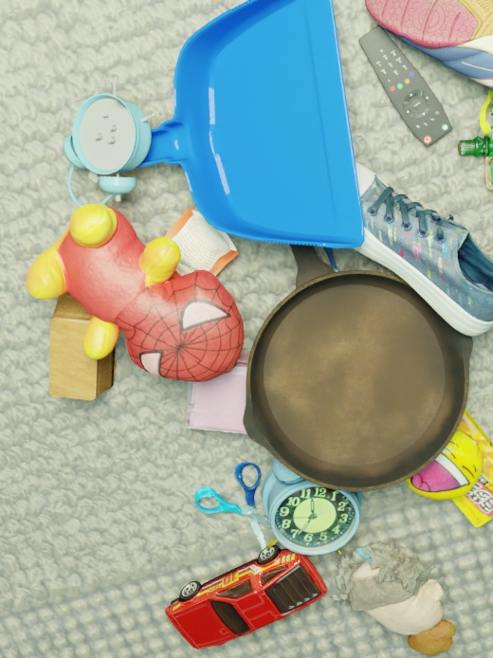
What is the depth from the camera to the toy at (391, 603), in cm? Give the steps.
Opposite edges: (341, 559), (454, 634)
Physical size parallel to the image plane ≈ 16.1 cm
Size in the image = √((454 − 341)² + (634 − 559)²) = 136 px
Focal length ≈ 870 px
Distance from the camera = focal length × physical size / size in the image = 870 × 16.1 / 136 = 103.0 cm
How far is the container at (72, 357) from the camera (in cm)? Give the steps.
Opposite edges: (69, 295), (66, 398)
Physical size parallel to the image plane ≈ 11.0 cm
Size in the image = √((69 − 66)² + (398 − 295)²) = 103 px
Distance from the camera = focal length × physical size / size in the image = 870 × 11.0 / 103 = 92.9 cm
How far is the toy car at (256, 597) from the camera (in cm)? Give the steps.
Opposite edges: (175, 628), (313, 565)
Physical size parallel to the image plane ≈ 18.2 cm
Size in the image = √((313 − 175)² + (628 − 565)²) = 152 px
Distance from the camera = focal length × physical size / size in the image = 870 × 18.2 / 152 = 104.2 cm
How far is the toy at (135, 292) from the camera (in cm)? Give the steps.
Opposite edges: (65, 232), (229, 371)
Physical size parallel to the image plane ≈ 21.1 cm
Size in the image = √((229 − 65)² + (371 − 232)²) = 215 px
Distance from the camera = focal length × physical size / size in the image = 870 × 21.1 / 215 = 85.4 cm
